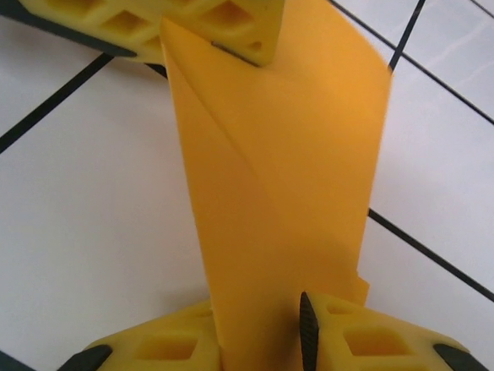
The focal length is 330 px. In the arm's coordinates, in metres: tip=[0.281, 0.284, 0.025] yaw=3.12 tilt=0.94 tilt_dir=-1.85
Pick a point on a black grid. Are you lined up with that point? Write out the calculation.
Black grid: pixel (8, 366)
Spot straight below the gripper: (271, 311)
Gap right in the image ≈ -0.064 m
Gap up in the image ≈ -0.012 m
Image right, in the arm's axes = (cos(yaw), sin(yaw)) = (cos(3.12), sin(3.12)) = (-1.000, 0.022)
Image up, in the arm's axes = (-sin(yaw), cos(yaw)) = (-0.022, -1.000)
Move = gap right × image right + gap up × image up = -0.064 × (-1.000, 0.022) + (-0.012) × (-0.022, -1.000) = (0.064, 0.011) m
Target = tip + move = (0.281, 0.284) + (0.064, 0.011) = (0.345, 0.295) m
Length of the move = √(0.064² + 0.011²) = 0.065 m
Lined up (within 0.02 m)? 0.065 ≥ 0.02, so no
